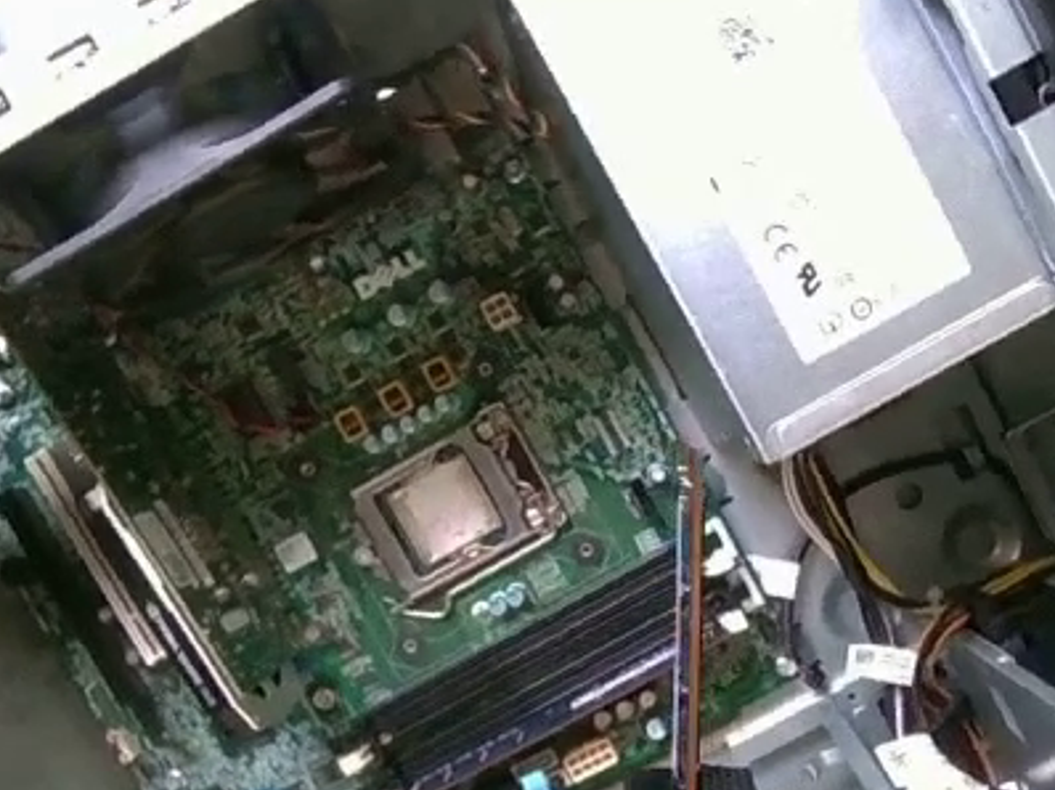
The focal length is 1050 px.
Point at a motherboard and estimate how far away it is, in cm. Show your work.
Location: (330, 505)
Endpoints: (64, 650), (671, 436)
Size in pixels = sqrt((671 - 64)^2 + (650 - 436)^2) = 644 px
Real size ≈ 24.2 cm
Depth = focal length * real size / size in pixels = 1050 * 24.2 / 644 = 39.5 cm
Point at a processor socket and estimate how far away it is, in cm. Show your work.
Location: (465, 505)
Endpoints: (376, 553), (536, 464)
Size in pixels = sqrt((536 - 376)^2 + (553 - 464)^2) = 183 px
Real size ≈ 6.7 cm
Depth = focal length * real size / size in pixels = 1050 * 6.7 / 183 = 38.4 cm
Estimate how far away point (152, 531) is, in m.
0.324
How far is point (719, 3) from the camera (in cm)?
22.7
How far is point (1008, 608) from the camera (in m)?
0.346
